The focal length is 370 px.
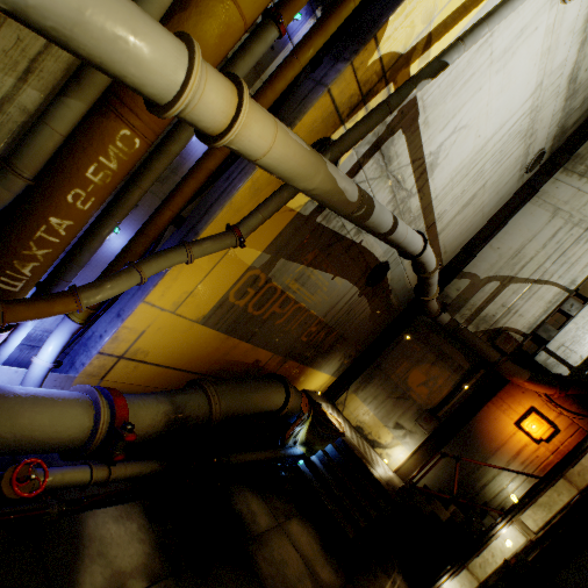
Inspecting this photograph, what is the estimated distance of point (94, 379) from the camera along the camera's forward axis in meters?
5.82

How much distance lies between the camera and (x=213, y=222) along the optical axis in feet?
17.8

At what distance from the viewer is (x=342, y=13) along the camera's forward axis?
4769 millimetres

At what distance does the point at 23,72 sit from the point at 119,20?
1416mm

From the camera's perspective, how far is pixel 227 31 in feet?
12.3

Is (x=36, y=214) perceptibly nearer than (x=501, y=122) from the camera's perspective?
Yes

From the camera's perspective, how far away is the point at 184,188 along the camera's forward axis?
4876 mm

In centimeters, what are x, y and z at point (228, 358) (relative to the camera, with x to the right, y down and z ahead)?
(-144, 141, 798)

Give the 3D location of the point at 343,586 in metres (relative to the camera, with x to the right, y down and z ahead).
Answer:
(0.94, 5.64, 7.02)

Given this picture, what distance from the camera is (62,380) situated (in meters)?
5.39

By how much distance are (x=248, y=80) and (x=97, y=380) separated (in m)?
4.99

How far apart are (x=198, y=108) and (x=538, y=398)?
12.2m

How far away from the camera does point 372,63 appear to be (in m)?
5.52

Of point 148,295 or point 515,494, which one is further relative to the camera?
point 515,494

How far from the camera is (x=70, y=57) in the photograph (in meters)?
3.29

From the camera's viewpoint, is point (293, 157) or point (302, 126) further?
point (302, 126)

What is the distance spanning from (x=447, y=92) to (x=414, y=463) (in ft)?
33.8

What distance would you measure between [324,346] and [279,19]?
324 inches

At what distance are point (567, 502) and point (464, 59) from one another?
9.28 meters

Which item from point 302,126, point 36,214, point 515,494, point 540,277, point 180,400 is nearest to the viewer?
point 36,214

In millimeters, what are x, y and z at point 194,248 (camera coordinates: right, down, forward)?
(-1356, -615, 5024)

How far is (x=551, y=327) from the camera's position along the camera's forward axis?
37.2 feet

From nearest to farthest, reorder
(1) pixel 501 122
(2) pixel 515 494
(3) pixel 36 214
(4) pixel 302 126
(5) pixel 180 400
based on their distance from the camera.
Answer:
(3) pixel 36 214 → (4) pixel 302 126 → (5) pixel 180 400 → (1) pixel 501 122 → (2) pixel 515 494
